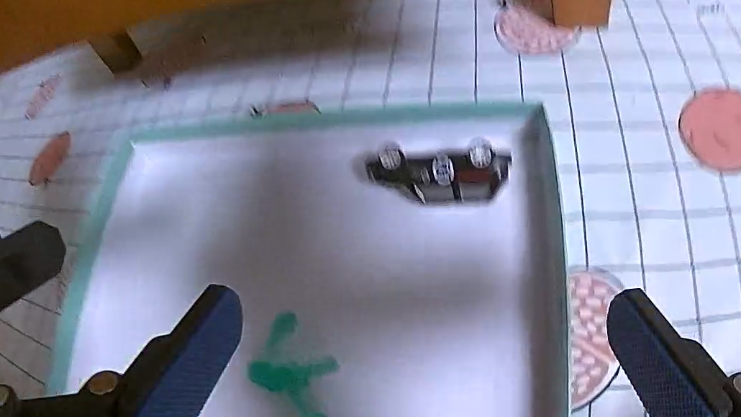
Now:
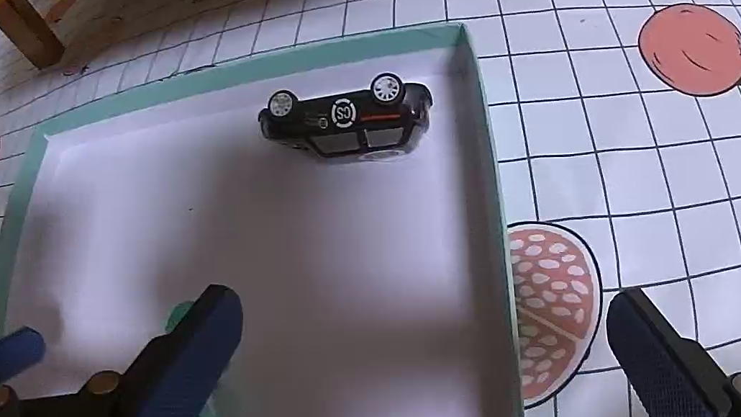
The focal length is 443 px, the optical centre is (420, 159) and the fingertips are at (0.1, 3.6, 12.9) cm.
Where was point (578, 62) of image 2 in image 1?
[627, 133]
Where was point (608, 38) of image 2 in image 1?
[654, 114]
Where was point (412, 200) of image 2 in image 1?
[491, 243]
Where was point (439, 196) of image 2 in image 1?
[512, 241]
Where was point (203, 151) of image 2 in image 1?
[301, 181]
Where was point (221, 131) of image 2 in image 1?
[320, 166]
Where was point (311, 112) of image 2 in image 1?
[416, 167]
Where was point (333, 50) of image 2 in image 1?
[427, 109]
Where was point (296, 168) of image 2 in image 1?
[394, 207]
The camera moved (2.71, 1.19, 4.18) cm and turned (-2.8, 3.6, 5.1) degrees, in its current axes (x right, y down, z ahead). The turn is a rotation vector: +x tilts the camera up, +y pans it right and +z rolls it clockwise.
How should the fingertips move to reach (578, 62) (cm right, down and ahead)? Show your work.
In image 1: (627, 133)
Lens distortion: too large to triangulate
Estimated depth: about 20.3 cm
Right of the camera: about 7.7 cm
Down from the camera: about -4.8 cm
From the fingertips = (right, down, depth) - fingertips = (7.7, -4.8, 20.3) - (0.1, 3.6, 12.9) = (7.6, -8.4, 7.4) cm
Between the fingers? no
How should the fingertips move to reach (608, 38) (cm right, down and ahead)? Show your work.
In image 1: (654, 114)
Lens distortion: too large to triangulate
Estimated depth: about 20.6 cm
Right of the camera: about 9.7 cm
Down from the camera: about -6.2 cm
From the fingertips = (right, down, depth) - fingertips = (9.7, -6.2, 20.6) - (0.1, 3.6, 12.9) = (9.6, -9.8, 7.7) cm
Between the fingers? no
